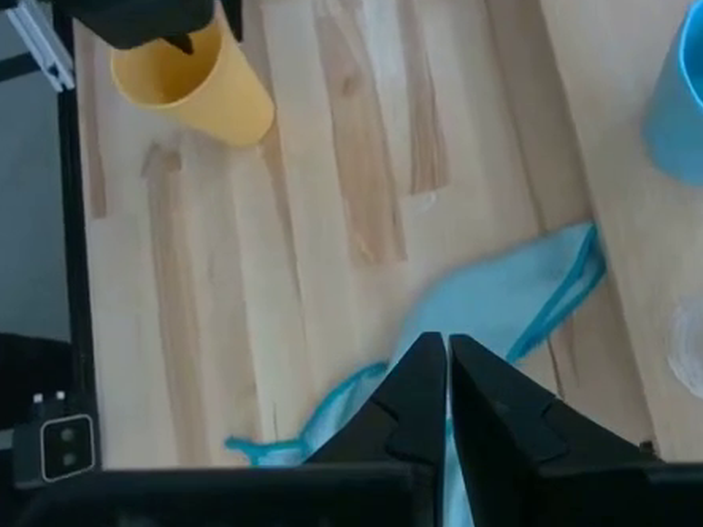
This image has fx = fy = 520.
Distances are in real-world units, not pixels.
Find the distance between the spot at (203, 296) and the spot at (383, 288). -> 149 millimetres
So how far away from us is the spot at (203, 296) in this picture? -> 433 millimetres
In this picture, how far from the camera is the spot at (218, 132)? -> 403 millimetres
